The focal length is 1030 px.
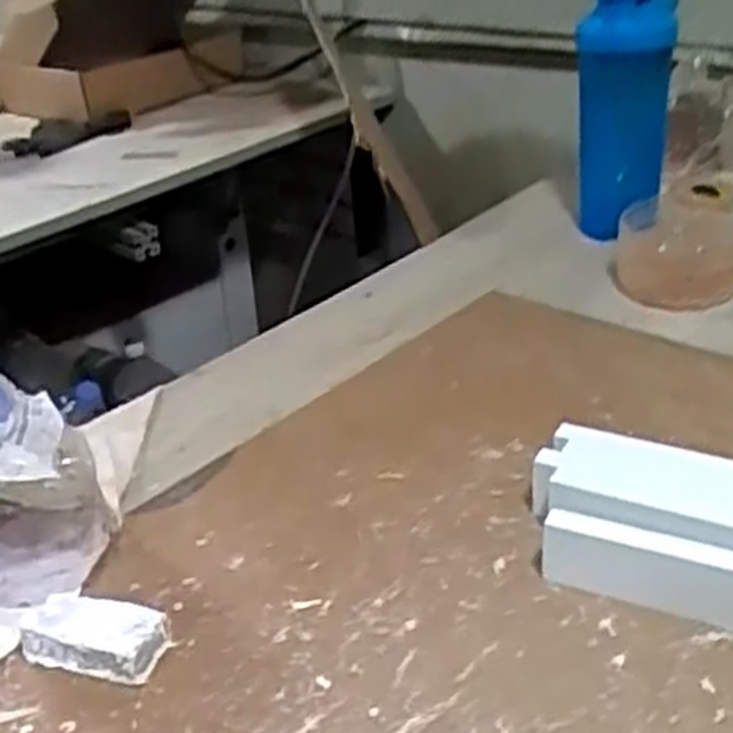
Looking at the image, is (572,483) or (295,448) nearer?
(572,483)

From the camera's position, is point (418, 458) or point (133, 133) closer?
point (418, 458)

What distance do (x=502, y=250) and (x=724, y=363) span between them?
278 mm

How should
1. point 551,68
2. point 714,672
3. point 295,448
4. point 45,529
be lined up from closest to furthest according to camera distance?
1. point 714,672
2. point 45,529
3. point 295,448
4. point 551,68

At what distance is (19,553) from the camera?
24.64 inches

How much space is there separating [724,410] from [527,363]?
141mm

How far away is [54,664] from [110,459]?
190mm

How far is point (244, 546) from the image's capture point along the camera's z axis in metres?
0.63

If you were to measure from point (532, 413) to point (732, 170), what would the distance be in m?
0.56

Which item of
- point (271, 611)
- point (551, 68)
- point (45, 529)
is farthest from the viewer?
point (551, 68)

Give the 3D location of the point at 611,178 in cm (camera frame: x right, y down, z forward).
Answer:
(22.5, -17.3, 95.9)

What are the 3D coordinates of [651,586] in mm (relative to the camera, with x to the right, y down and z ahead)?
(154, 119, 565)

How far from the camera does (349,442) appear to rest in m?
0.73

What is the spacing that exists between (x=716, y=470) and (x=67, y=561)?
0.39 metres

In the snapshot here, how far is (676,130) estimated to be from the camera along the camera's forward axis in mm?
1085

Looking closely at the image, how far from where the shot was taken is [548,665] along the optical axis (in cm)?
53.1

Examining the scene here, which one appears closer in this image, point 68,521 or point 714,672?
point 714,672

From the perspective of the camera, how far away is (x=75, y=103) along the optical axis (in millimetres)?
1617

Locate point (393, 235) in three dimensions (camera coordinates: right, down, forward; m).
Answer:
(0.040, -0.196, 1.544)

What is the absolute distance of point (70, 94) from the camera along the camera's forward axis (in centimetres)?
161.6

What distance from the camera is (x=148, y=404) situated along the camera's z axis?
0.79 metres

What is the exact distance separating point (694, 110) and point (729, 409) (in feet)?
1.55

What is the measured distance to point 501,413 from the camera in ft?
2.39
